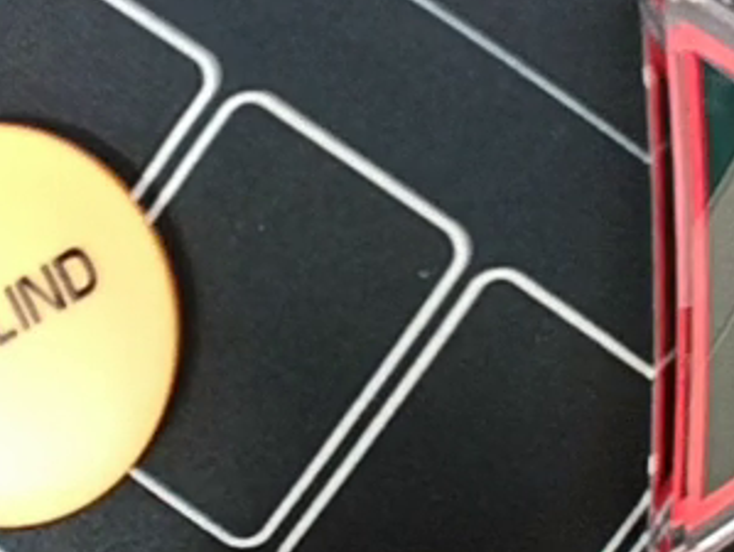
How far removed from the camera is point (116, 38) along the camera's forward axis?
96 mm

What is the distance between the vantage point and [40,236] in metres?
0.093

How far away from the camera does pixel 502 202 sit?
0.096 m

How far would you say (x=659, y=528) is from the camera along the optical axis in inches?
3.72

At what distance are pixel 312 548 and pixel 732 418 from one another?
0.170 ft

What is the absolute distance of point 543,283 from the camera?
9.6cm

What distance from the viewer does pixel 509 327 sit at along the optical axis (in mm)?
97

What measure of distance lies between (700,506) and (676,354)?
0.019 m

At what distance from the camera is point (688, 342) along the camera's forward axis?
93mm

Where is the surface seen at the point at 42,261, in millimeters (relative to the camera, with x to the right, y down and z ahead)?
(-37, -1, 93)

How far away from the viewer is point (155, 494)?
0.097m

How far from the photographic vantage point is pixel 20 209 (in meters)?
0.093

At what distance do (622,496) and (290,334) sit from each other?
0.044 meters

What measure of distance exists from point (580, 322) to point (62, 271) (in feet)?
0.197

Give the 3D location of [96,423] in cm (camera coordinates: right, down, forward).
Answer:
(-3.1, 1.7, 9.4)

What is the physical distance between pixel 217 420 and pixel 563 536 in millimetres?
43

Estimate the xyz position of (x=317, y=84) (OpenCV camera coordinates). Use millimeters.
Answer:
(-6, -22, 96)

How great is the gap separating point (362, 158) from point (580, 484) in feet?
0.152
